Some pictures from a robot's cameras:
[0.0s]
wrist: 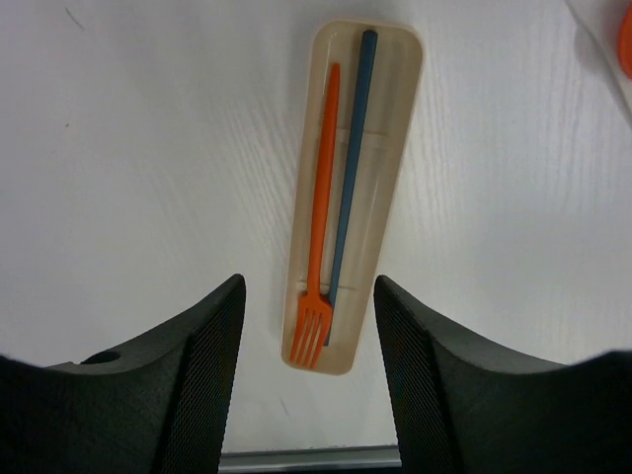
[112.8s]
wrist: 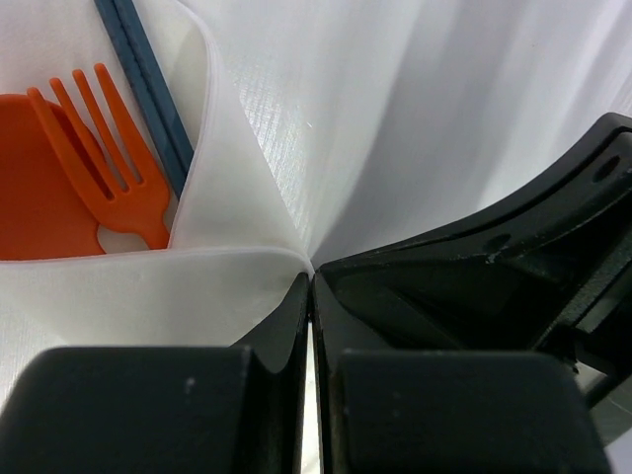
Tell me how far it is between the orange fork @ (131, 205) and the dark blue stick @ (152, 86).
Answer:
Around 0.035 metres
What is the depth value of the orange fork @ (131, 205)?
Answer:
Around 0.117 metres
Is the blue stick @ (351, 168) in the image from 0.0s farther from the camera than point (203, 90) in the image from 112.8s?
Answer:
Yes
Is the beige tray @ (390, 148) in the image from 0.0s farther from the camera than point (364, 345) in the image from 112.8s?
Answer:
Yes
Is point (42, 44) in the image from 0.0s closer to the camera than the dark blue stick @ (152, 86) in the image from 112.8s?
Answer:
No
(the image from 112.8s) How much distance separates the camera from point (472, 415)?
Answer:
Around 0.031 metres
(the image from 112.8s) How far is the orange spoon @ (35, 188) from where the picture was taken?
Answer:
Around 0.103 metres
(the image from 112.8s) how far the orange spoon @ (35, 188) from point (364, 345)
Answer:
Around 0.096 metres
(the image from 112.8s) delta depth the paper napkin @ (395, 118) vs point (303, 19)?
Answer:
Around 0.033 metres
